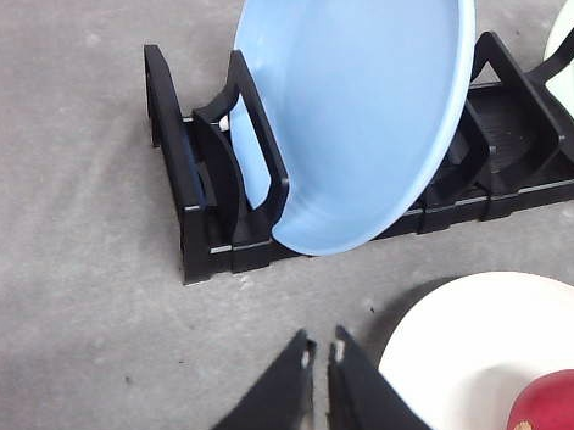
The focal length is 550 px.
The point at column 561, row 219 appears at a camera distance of 410 millimetres.
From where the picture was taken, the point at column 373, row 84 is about 303 millimetres away.
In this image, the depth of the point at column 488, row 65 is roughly 508 millimetres.
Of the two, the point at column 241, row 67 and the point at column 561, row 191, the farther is the point at column 561, row 191.
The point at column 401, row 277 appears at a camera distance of 364 millimetres.
